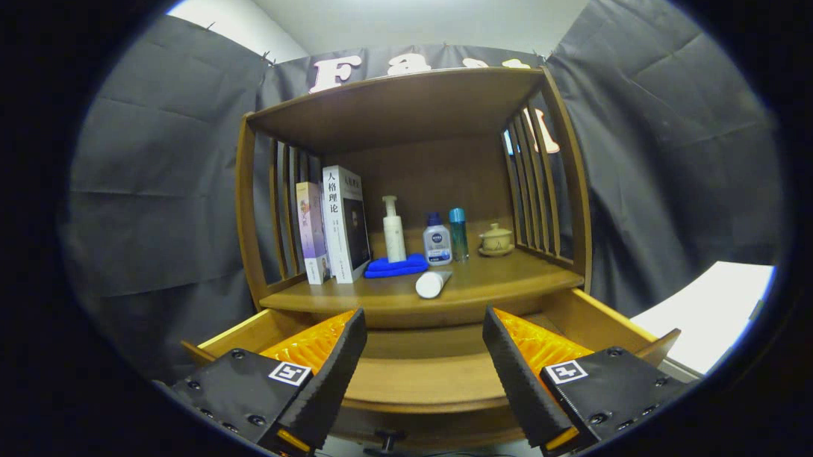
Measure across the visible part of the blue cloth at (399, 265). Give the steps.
Physical size ≈ 13.4 cm
Endpoints: (365, 270), (427, 262)
Apparent size = √((427 - 365)² + (270 - 262)²) = 63 px
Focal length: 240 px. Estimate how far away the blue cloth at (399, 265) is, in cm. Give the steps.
Distance from the camera = focal length · physical size / apparent size = 240 · 13.4 / 63 = 51.0 cm
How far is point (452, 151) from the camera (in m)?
0.669
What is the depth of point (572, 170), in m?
0.315
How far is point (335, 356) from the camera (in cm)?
8.7
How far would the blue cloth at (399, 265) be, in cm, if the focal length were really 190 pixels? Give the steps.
Distance from the camera = focal length · physical size / apparent size = 190 · 13.4 / 63 = 40.4 cm
